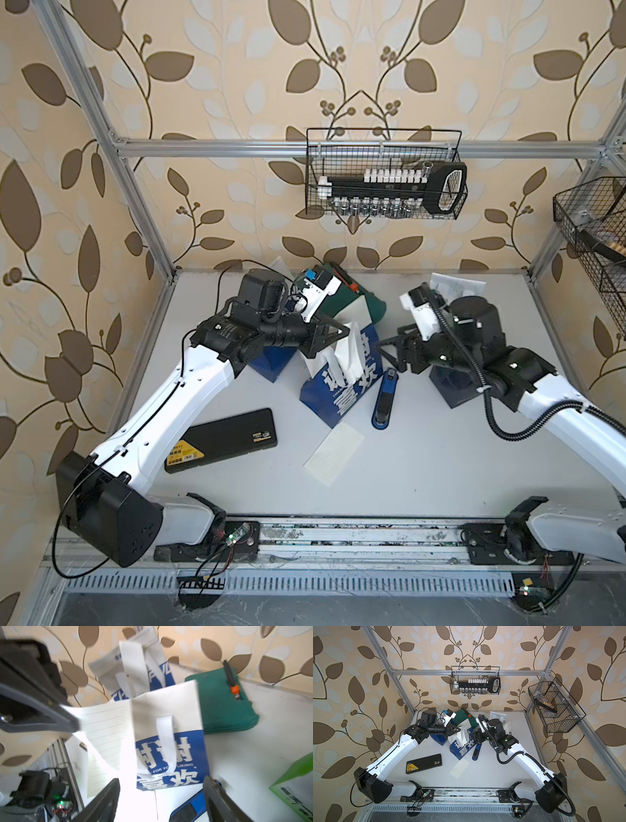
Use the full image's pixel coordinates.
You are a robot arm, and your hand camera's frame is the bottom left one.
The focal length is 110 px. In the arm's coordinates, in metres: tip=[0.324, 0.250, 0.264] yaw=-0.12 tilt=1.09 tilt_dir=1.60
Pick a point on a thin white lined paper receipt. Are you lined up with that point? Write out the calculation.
Thin white lined paper receipt: pixel (105, 727)
Where the gripper would land, going straight down: (186, 798)
Gap right in the image ≈ -0.061 m
Gap up in the image ≈ 0.054 m
Image right, in the arm's axes = (cos(yaw), sin(yaw)) = (cos(-0.12), sin(-0.12)) = (0.993, -0.120)
Image up, in the arm's axes = (-sin(yaw), cos(yaw)) = (0.120, 0.993)
Move = gap right × image right + gap up × image up = -0.061 × (0.993, -0.120) + 0.054 × (0.120, 0.993) = (-0.054, 0.061) m
New position = tip + move = (0.324, 0.250) + (-0.054, 0.061) = (0.270, 0.311) m
Length of the move = √((-0.054)² + 0.061²) = 0.081 m
Lined up (within 0.02 m)? 0.081 ≥ 0.02, so no
